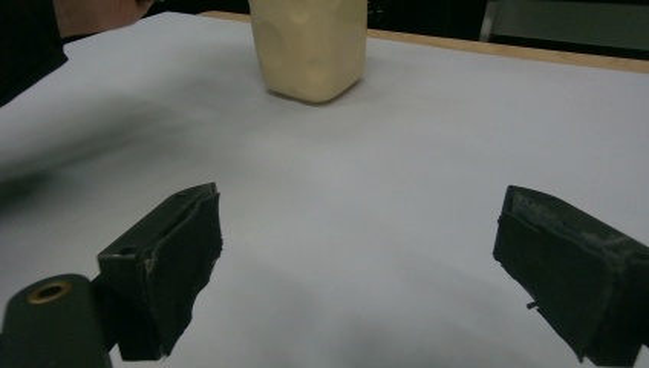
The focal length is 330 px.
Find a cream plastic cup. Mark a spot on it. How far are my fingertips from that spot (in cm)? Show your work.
Where the fingertips would meet: pixel (350, 203), depth ≈ 11.2 cm
Cream plastic cup: pixel (309, 32), depth ≈ 25.5 cm
Ahead = object depth − fingertip depth = 25.5 − 11.2 = 14.3 cm
Right of the fingertips ≈ -2.0 cm
Down from the fingertips ≈ -12.2 cm
Straight-line distance = √(ahead² + right² + down²) = √(14.3² + (-2.0)² + (-12.2)²) = 18.9 cm
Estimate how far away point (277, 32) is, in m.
0.270
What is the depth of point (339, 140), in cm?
25.8
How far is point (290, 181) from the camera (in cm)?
22.5
